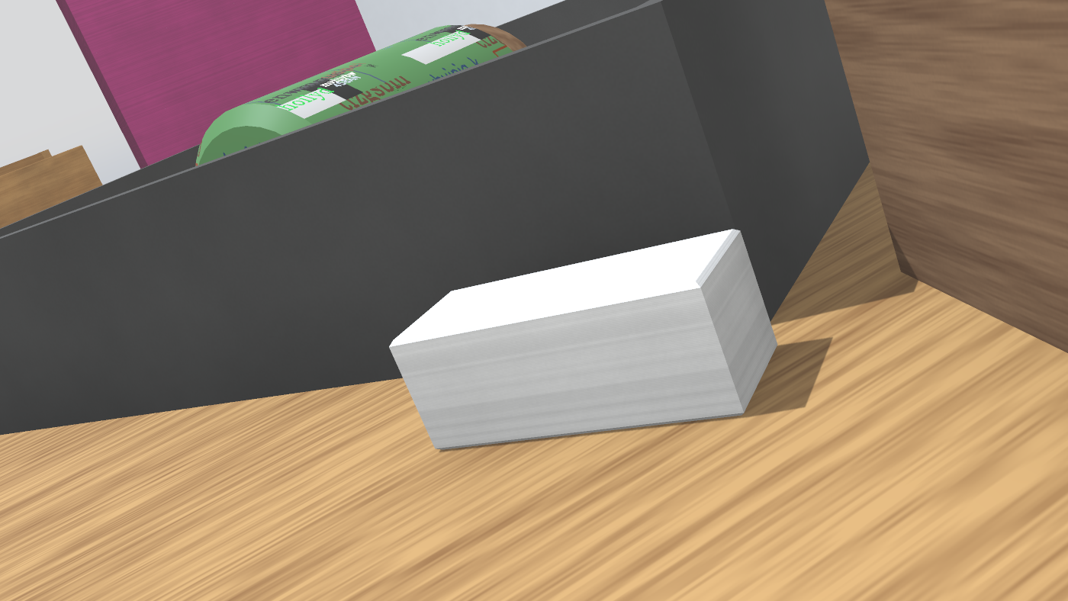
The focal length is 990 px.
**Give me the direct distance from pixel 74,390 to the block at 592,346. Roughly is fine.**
about 10 in

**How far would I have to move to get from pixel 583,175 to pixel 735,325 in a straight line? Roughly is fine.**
about 2 in

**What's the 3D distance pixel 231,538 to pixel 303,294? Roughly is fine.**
about 3 in

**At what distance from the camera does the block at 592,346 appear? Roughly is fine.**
about 8 in

